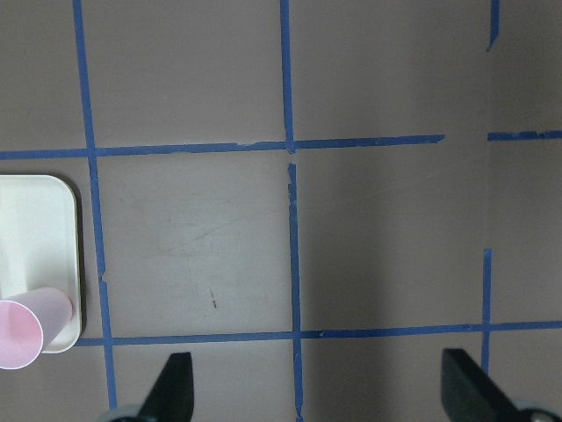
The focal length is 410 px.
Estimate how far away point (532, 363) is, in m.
0.525
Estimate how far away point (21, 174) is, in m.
0.495
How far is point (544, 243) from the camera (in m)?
0.507
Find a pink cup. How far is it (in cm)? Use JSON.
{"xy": [30, 327], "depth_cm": 48.3}
